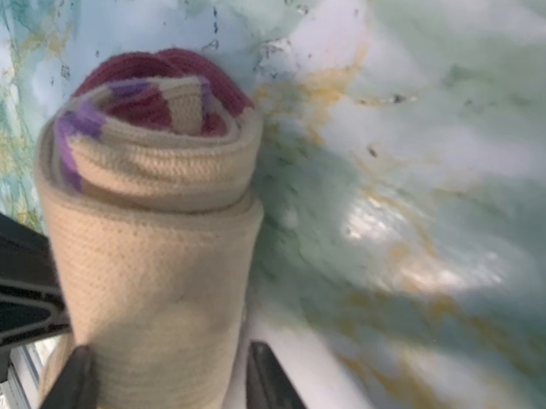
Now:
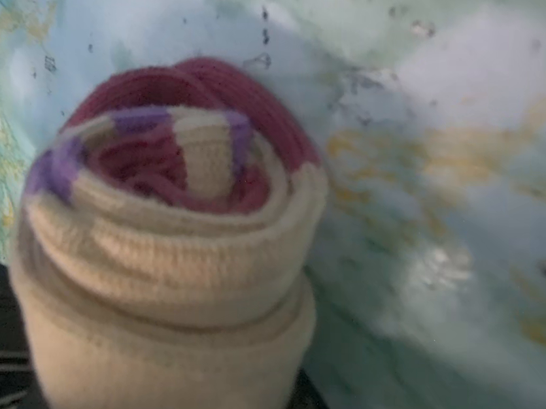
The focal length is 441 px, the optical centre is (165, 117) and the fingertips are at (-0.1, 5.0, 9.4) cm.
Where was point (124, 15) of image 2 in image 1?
[123, 24]
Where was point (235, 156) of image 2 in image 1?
[203, 105]
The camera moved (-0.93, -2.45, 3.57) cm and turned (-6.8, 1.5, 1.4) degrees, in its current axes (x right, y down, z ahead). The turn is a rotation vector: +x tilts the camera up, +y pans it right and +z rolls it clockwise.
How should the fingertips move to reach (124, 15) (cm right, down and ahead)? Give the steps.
In image 1: (123, 24)
Lens distortion: small
Corrected for the turn = (123, 24) rotated by (6.8, -1.5, -1.4) degrees = (107, -31)
Parallax in y = -31 - 15 = -46 px
Pixels from centre = -31 - 117 = -148 px
Depth = (focal length * move down - pixels from centre * move ahead) / parallax = (441 * (-2.45) - (-148) * 3.57) / (-46) = (-1080.45 - (-528.36)) / (-46) = -552.09 / (-46) = 12.0 cm
Right of the camera ~ -1.1 cm
Down from the camera ~ -2.6 cm
Offset = (right, down, depth) - fingertips = (-1.1, -2.6, 12.0) - (-0.1, 5.0, 9.4) = (-1.0, -7.6, 2.6) cm
If I closed now, would that point be between the fingertips? no
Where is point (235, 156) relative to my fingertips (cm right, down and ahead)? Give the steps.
In image 1: (203, 105)
Lens distortion: small
Corrected for the turn = (203, 105) rotated by (6.8, -1.5, -1.4) degrees = (191, 51)
Parallax in y = 51 - 156 = -105 px
Pixels from centre = 51 - 117 = -66 px
Depth = (focal length * move down - pixels from centre * move ahead) / parallax = (441 * (-2.45) - (-66) * 3.57) / (-105) = (-1080.45 - (-235.62)) / (-105) = -844.83 / (-105) = 8.0 cm
Right of the camera = (x - centre x) * depth / focal length = (235 - 165) * 8.0 / 441 = 1.3 cm
Down from the camera = (y - centre y) * depth / focal length = (156 - 117) * 8.0 / 441 = 0.7 cm
Offset = (right, down, depth) - fingertips = (1.3, 0.7, 8.0) - (-0.1, 5.0, 9.4) = (1.4, -4.3, -1.4) cm
If I closed now, would that point be between the fingertips? no
